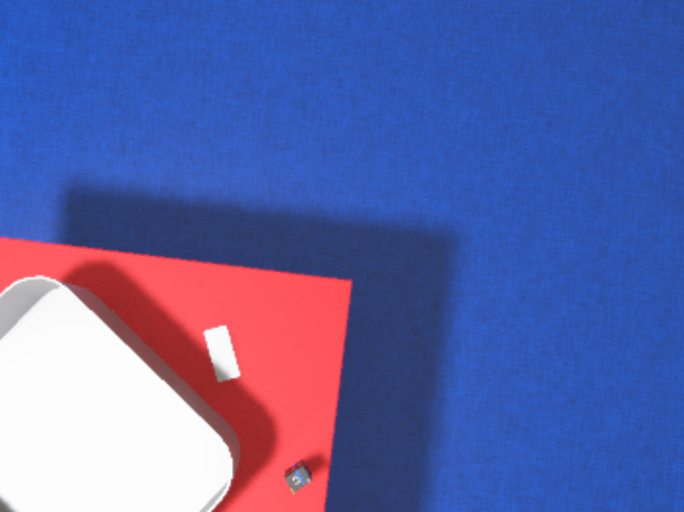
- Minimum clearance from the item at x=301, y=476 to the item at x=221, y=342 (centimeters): 14.7
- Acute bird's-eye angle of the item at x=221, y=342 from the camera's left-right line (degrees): 74
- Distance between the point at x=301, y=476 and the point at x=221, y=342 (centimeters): 22.0
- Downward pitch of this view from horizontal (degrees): 82
